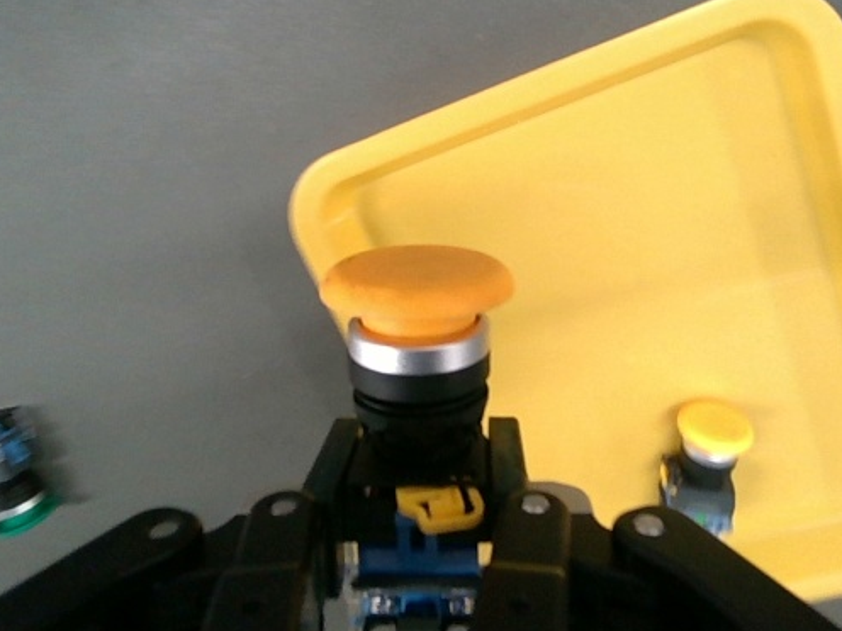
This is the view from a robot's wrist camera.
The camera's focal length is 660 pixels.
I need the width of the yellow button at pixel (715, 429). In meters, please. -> 0.038 meters
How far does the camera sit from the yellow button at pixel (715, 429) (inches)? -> 13.7 inches
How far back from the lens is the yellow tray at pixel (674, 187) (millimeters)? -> 329 millimeters
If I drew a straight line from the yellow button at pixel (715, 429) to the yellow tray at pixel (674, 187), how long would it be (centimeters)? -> 13.3 centimeters
